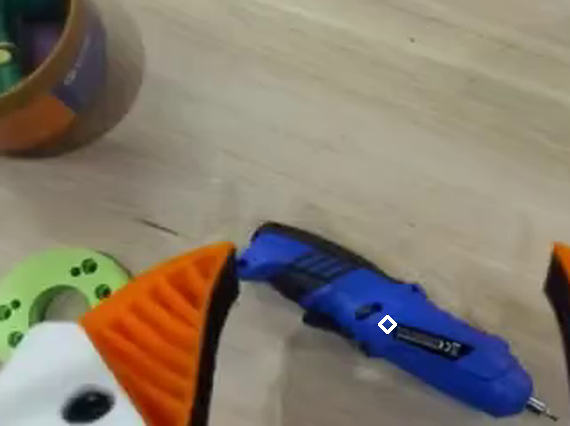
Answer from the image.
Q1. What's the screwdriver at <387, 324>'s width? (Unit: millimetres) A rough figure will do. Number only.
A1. 51

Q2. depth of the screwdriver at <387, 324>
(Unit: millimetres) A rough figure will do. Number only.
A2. 395

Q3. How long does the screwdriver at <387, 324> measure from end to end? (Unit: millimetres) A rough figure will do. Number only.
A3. 199

